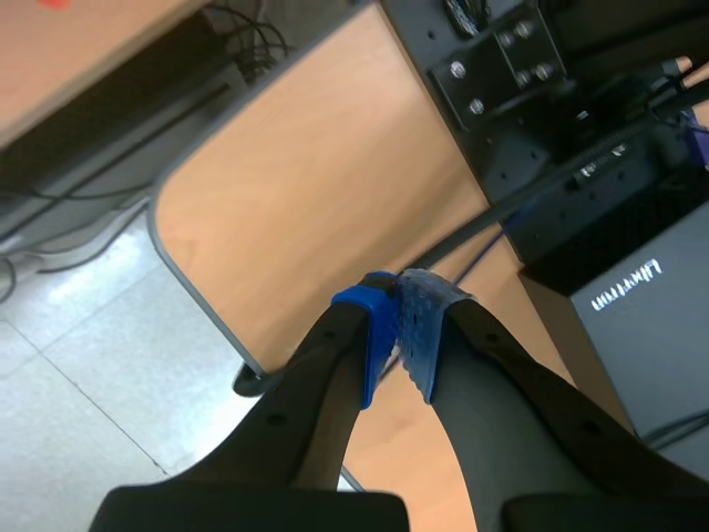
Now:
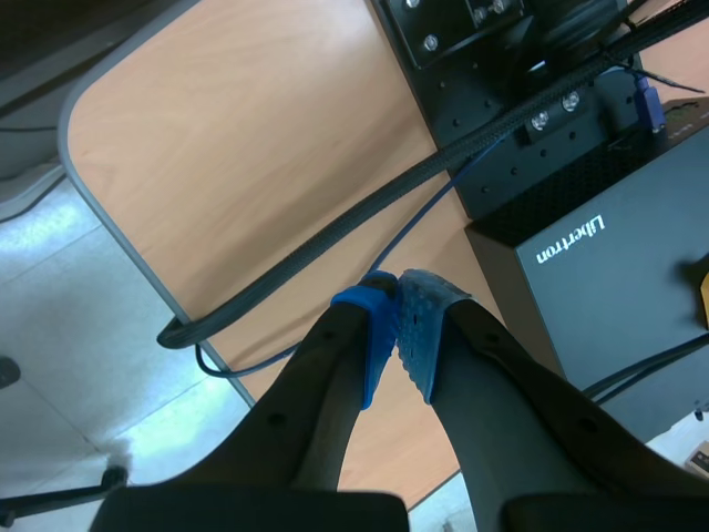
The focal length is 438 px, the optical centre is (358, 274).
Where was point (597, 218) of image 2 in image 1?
[652, 263]
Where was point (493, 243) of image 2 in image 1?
[547, 290]
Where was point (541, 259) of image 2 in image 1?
[597, 307]
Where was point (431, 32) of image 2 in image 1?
[476, 96]
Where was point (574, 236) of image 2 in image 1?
[629, 282]
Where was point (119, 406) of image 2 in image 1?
[184, 431]
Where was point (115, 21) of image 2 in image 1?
[183, 96]
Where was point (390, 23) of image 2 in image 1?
[437, 91]
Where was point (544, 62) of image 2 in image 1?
[588, 112]
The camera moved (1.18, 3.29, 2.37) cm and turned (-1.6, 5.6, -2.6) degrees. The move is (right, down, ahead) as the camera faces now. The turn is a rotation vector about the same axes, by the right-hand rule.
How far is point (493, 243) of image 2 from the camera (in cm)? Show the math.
Match in image 1: (547, 290)
Lens distortion: small
Corrected for the turn = (547, 290) rotated by (1.6, -5.6, 2.6) degrees = (497, 285)
Disparity in y = 285 - 243 = 42 px
Pixels from centre = 285 - 274 = 11 px
Depth = (focal length · move down - pixels from centre · move ahead) / disparity = (438 · 3.29 - 11 · 2.37) / 42 = (1441.02 - 26.07) / 42 = 1414.95 / 42 = 33.7 cm
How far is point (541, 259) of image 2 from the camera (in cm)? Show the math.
Match in image 1: (597, 307)
Lens distortion: small
Corrected for the turn = (597, 307) rotated by (1.6, -5.6, 2.6) degrees = (542, 303)
Disparity in y = 303 - 259 = 44 px
Pixels from centre = 303 - 274 = 29 px
Depth = (focal length · move down - pixels from centre · move ahead) / disparity = (438 · 3.29 - 29 · 2.37) / 44 = (1441.02 - 68.73) / 44 = 1372.29 / 44 = 31.2 cm
